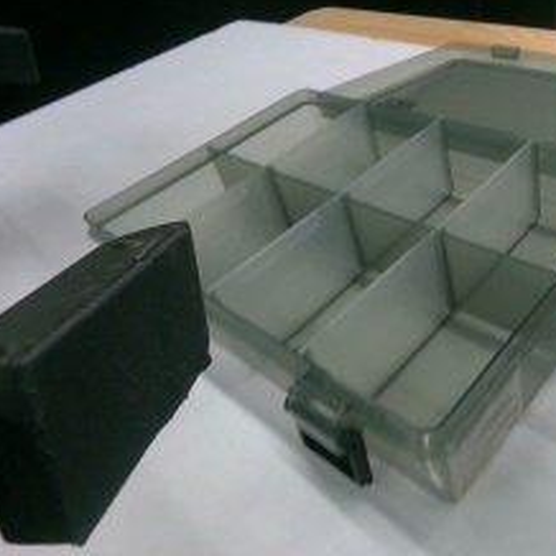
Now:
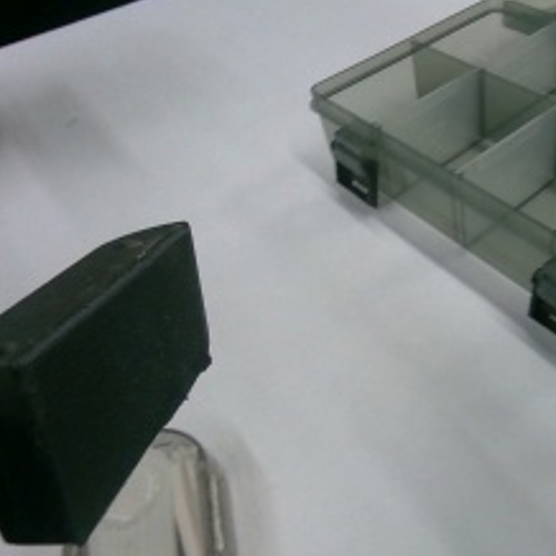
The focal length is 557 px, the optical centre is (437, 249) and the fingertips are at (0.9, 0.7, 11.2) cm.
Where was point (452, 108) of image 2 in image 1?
[243, 214]
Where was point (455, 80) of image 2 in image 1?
[237, 185]
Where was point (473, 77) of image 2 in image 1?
[260, 178]
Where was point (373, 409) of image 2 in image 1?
out of view
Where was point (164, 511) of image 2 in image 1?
out of view
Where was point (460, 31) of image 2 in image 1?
[265, 131]
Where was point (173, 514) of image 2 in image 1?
out of view
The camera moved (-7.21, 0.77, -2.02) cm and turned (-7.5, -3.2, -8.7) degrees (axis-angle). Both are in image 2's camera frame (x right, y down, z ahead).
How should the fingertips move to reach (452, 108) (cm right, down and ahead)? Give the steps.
Same point in image 1: (243, 214)
Lens distortion: small
Corrected for the turn = (243, 214) rotated by (7.5, 3.2, 8.7) degrees = (287, 114)
Disparity in x = 287 - 452 = -165 px
Pixels from centre = 287 - 437 = -150 px
Depth = (focal length * move right - pixels from centre * move ahead) / disparity = (557 * (-7.21) - (-150) * (-2.02)) / (-165) = (-4015.97 - 303) / (-165) = -4318.97 / (-165) = 26.2 cm
Right of the camera = (x - centre x) * depth / focal length = (452 - 437) * 26.2 / 557 = 0.7 cm
Down from the camera = (y - centre y) * depth / focal length = (108 - 249) * 26.2 / 557 = -6.6 cm
From the fingertips = (right, down, depth) - fingertips = (0.7, -6.6, 26.2) - (0.9, 0.7, 11.2) = (-0.2, -7.3, 15.0) cm
Would closing now pinch that exact spot? no
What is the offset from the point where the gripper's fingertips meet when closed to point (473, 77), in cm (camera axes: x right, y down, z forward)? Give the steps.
Same point in image 1: (260, 178)
Lens distortion: small
Corrected for the turn = (260, 178) rotated by (7.5, 3.2, 8.7) degrees = (308, 80)
Disparity in x = 308 - 473 = -165 px
Pixels from centre = 308 - 437 = -129 px
Depth = (focal length * move right - pixels from centre * move ahead) / disparity = (557 * (-7.21) - (-129) * (-2.02)) / (-165) = (-4015.97 - 260.58) / (-165) = -4276.55 / (-165) = 25.9 cm
Right of the camera = (x - centre x) * depth / focal length = (473 - 437) * 25.9 / 557 = 1.7 cm
Down from the camera = (y - centre y) * depth / focal length = (77 - 249) * 25.9 / 557 = -8.0 cm
From the fingertips = (right, down, depth) - fingertips = (1.7, -8.0, 25.9) - (0.9, 0.7, 11.2) = (0.8, -8.7, 14.7) cm
Would closing now pinch that exact spot? no
